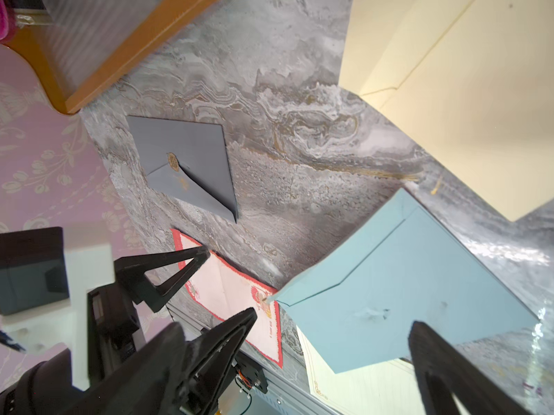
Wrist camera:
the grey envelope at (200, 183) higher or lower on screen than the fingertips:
Higher.
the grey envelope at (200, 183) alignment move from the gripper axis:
Left 12.6 cm, down 2.7 cm.
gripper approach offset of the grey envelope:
22.1 cm.
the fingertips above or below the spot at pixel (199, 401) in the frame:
Above.
